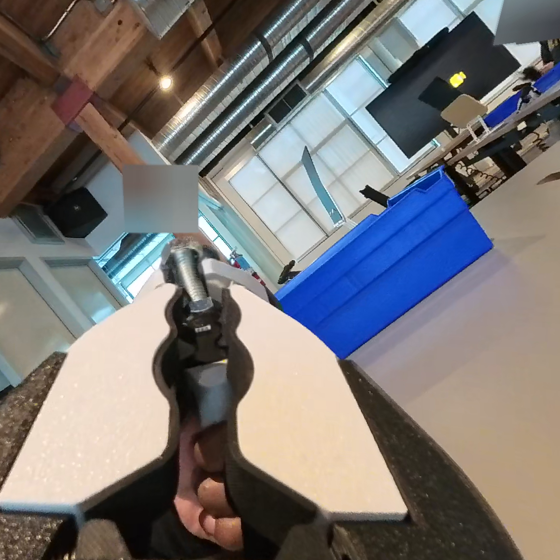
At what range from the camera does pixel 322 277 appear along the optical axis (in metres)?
0.470

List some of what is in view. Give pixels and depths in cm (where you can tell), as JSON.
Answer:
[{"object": "bolt", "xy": [186, 276]}, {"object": "blue bin", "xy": [392, 265], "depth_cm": 47.7}, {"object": "nut", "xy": [197, 307], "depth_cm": 13.5}]

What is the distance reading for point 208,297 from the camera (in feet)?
0.457

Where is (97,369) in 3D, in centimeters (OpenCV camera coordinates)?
(-4.0, 2.0, 8.0)

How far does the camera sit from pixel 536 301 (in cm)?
31.6

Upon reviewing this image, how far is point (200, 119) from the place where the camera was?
4.745m

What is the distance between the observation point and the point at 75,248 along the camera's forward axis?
13.511 ft

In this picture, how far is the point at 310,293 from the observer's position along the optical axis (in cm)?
47.1

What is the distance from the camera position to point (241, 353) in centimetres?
9.4

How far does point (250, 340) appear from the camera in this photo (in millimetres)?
97
